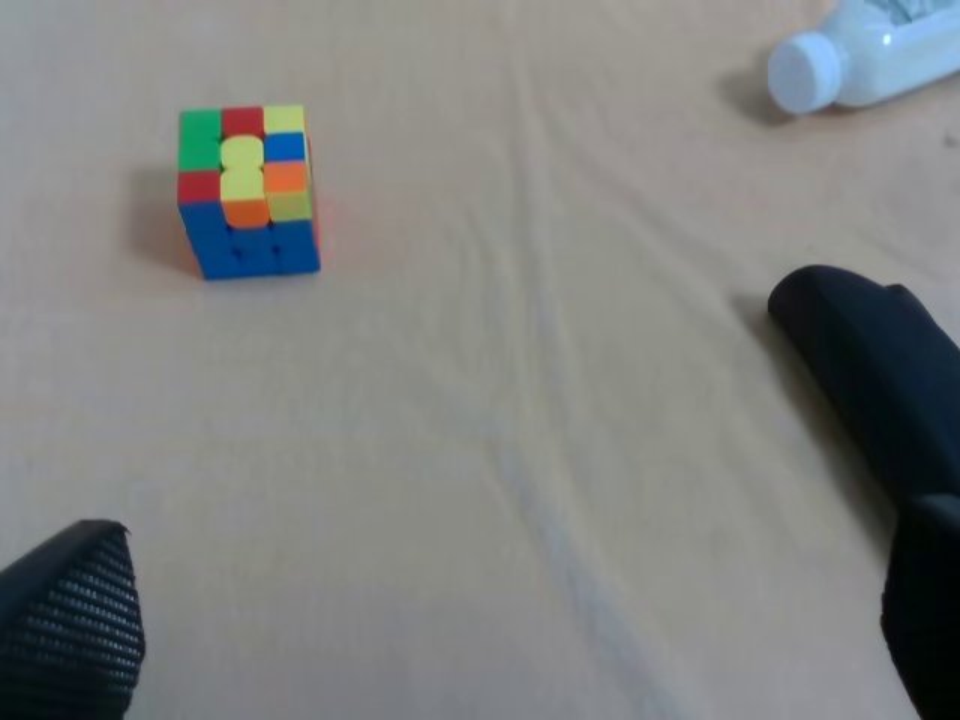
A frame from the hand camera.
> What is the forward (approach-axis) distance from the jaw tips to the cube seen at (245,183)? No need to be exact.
The cube seen at (245,183): 30 cm.
